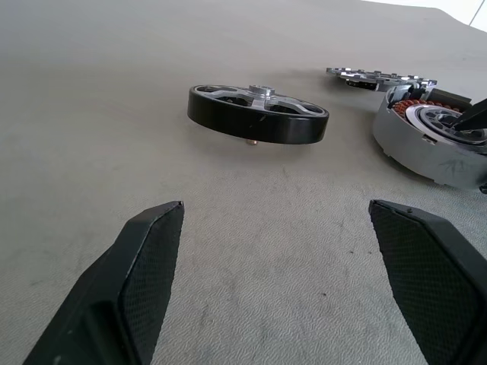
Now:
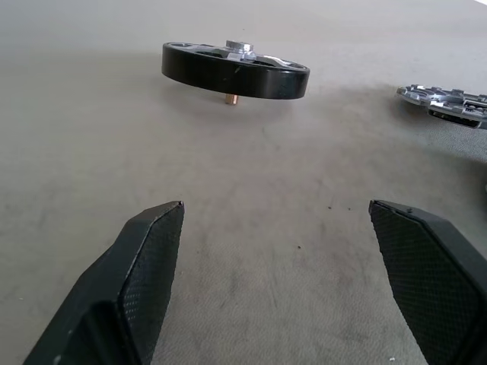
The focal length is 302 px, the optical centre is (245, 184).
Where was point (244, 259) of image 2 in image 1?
[270, 307]
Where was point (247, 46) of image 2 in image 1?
[269, 90]
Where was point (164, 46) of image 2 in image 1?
[191, 91]
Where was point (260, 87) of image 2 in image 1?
[282, 134]
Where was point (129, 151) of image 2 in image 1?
[158, 194]
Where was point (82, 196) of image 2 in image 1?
hidden
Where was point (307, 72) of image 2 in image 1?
[326, 117]
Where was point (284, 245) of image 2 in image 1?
[308, 293]
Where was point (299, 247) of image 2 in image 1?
[322, 294]
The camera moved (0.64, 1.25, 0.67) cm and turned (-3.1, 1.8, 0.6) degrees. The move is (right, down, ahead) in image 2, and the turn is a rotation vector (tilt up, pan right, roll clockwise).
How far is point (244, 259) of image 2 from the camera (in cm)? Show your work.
Match in image 1: (270, 307)
Lens distortion: small
Corrected for the turn = (270, 307) rotated by (3.1, -1.8, -0.6) degrees = (261, 288)
Disparity in y = 288 − 259 = 29 px
Pixels from centre = 288 − 184 = 104 px
Depth = (focal length × move down − pixels from centre × move ahead) ÷ disparity = (302 × 1.25 − 104 × 0.67) ÷ 29 = (377.5 − 69.68) ÷ 29 = 307.82 ÷ 29 = 10.6 cm
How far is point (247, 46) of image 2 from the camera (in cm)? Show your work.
Match in image 1: (269, 90)
Lens distortion: small
Corrected for the turn = (269, 90) rotated by (3.1, -1.8, -0.6) degrees = (259, 72)
Disparity in y = 72 − 46 = 26 px
Pixels from centre = 72 − 184 = -112 px
Depth = (focal length × move down − pixels from centre × move ahead) ÷ disparity = (302 × 1.25 − (-112) × 0.67) ÷ 26 = (377.5 − (-75.04)) ÷ 26 = 452.54 ÷ 26 = 17.4 cm
